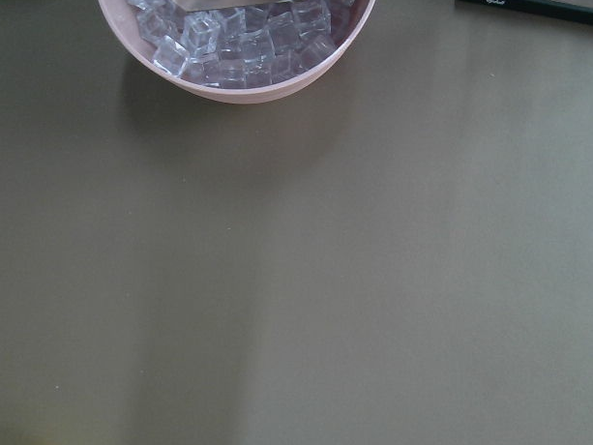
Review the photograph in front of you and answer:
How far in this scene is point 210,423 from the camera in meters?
0.367

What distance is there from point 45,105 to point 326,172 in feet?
0.834

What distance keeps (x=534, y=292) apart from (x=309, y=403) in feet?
0.688

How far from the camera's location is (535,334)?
37.3 centimetres

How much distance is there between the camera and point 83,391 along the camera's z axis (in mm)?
370

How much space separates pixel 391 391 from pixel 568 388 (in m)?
0.146

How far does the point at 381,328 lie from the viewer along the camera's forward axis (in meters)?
0.374

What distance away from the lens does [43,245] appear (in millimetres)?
382

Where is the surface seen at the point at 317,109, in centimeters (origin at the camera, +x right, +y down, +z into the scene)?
(1.9, -9.9, 39.1)

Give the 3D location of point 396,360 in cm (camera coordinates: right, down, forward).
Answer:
(8.2, 11.4, 37.1)

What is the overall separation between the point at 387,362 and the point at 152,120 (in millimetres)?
288

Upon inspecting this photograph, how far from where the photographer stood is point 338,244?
1.247ft

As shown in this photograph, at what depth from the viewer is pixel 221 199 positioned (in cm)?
38.4

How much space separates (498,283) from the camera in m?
0.377

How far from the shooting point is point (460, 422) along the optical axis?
0.366 metres

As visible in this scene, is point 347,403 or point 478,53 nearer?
point 347,403

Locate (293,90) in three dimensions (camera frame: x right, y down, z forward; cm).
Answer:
(-0.2, -9.7, 32.7)

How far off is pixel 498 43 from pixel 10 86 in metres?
0.435

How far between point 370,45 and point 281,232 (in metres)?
0.183
